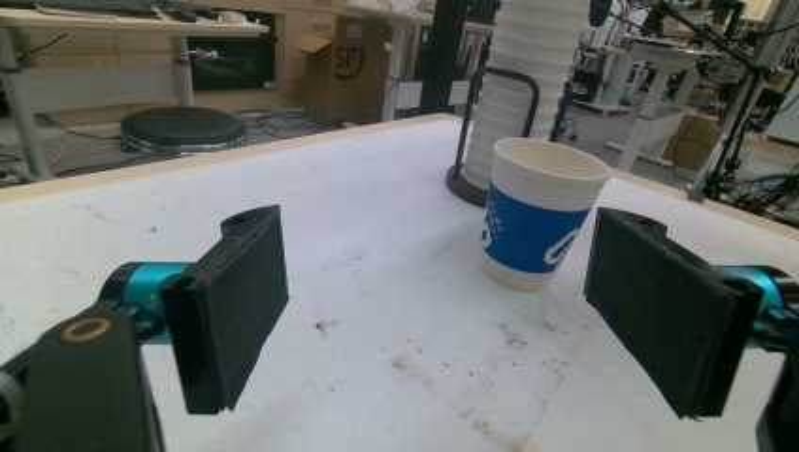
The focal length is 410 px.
Starting from the middle of the photo, should the arm slide left or right to avoid the cup? Left.
To make the centring error on the cup worse, should the camera be rotated left or right? Left.
